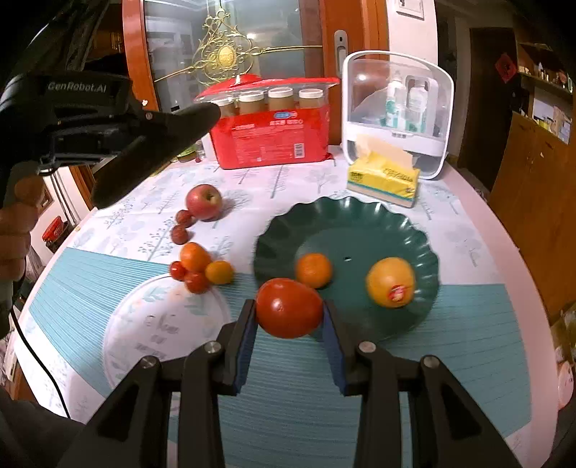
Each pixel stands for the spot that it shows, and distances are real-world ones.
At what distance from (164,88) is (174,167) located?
32.6cm

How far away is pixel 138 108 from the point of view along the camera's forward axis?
84 mm

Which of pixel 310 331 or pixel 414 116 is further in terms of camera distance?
pixel 414 116

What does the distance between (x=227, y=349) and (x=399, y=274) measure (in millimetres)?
185

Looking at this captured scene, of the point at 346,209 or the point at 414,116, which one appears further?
the point at 414,116

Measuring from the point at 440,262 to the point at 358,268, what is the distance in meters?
0.13

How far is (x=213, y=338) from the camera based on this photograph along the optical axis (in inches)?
8.68

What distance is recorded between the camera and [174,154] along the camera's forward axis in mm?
134

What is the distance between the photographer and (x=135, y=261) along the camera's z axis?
1.041 feet

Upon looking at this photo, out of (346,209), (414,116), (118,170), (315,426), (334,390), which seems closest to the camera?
(118,170)

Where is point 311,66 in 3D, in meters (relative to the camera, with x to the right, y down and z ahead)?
(0.069, -0.543, 0.490)

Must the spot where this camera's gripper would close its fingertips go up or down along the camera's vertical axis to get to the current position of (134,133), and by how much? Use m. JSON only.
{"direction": "up", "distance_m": 0.107}

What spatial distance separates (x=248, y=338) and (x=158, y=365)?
4.2cm

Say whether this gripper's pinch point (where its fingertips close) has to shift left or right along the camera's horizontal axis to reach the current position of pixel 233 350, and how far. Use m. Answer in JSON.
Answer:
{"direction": "left", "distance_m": 0.022}

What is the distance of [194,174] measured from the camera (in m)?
0.54

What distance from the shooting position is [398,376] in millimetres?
65

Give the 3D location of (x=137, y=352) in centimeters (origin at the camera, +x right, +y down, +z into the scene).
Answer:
(-18.7, 12.9, 20.3)

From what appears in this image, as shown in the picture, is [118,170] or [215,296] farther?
[215,296]

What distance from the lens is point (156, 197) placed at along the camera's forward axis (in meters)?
0.48

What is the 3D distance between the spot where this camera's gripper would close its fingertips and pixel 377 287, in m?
0.12

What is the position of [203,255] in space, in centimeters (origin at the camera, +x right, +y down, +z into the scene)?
(-11.0, 1.0, 27.1)

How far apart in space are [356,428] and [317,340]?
102 millimetres

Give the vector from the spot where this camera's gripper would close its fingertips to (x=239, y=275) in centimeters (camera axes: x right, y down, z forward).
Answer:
(-6.6, -0.1, 15.4)

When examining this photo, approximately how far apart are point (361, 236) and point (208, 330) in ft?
0.79

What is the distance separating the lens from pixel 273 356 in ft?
0.67

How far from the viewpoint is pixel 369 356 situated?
71 millimetres

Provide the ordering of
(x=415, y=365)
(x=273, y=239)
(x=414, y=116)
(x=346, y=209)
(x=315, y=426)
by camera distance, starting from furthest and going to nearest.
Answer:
(x=414, y=116), (x=346, y=209), (x=273, y=239), (x=315, y=426), (x=415, y=365)
